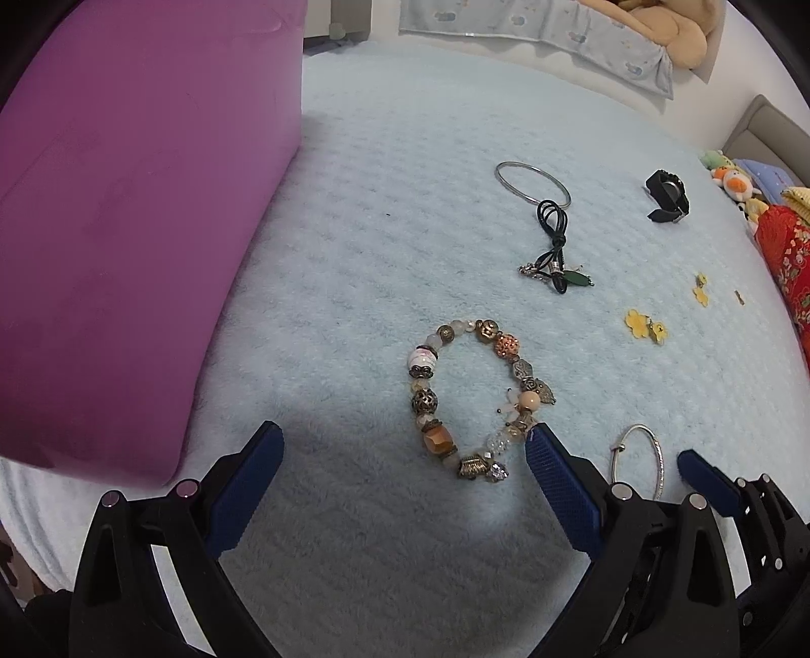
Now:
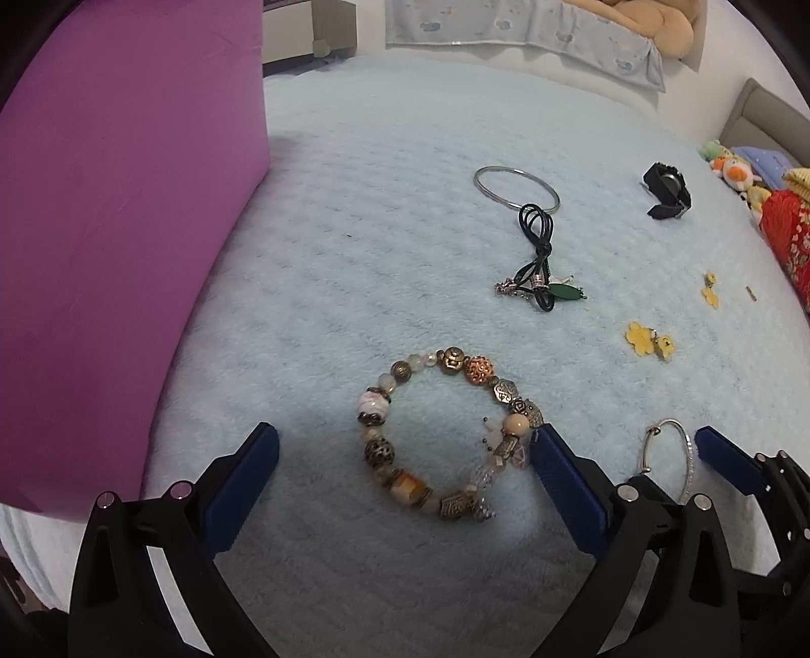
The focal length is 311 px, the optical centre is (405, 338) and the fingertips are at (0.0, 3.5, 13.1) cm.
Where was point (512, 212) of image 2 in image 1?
[530, 205]
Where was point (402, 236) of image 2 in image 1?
[434, 218]
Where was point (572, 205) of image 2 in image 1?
[580, 203]
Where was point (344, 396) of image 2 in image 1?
[394, 353]
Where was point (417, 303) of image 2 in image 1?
[453, 278]
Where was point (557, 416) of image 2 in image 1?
[571, 379]
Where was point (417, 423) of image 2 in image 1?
[458, 378]
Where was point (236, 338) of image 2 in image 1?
[287, 300]
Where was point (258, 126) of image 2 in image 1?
[293, 104]
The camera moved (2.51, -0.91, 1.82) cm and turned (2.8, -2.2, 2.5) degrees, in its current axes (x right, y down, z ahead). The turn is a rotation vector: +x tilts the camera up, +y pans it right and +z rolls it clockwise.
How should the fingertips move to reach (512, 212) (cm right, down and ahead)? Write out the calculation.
Match in image 1: (530, 205)
Lens distortion: too large to triangulate
Depth by eye ≈ 19.3 cm
Right of the camera ≈ 7.4 cm
Down from the camera ≈ -8.7 cm
From the fingertips = (right, down, depth) - fingertips = (7.4, -8.7, 19.3) - (0.0, 3.5, 13.1) = (7.4, -12.2, 6.2) cm
If I closed now, would that point be between the fingertips? no
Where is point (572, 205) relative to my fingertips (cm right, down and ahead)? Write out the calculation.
Match in image 1: (580, 203)
Lens distortion: too large to triangulate
Depth by eye ≈ 20.7 cm
Right of the camera ≈ 13.4 cm
Down from the camera ≈ -10.7 cm
From the fingertips = (right, down, depth) - fingertips = (13.4, -10.7, 20.7) - (0.0, 3.5, 13.1) = (13.4, -14.2, 7.6) cm
If I closed now, would that point be between the fingertips? no
